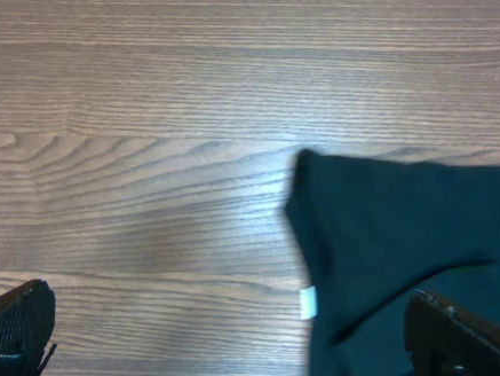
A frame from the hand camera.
How far is it from the fingertips to the dark fabric located at (476, 233)? Reply in plain English. The straight-line distance between the gripper tips and the dark fabric located at (476, 233) is 32.1 centimeters.
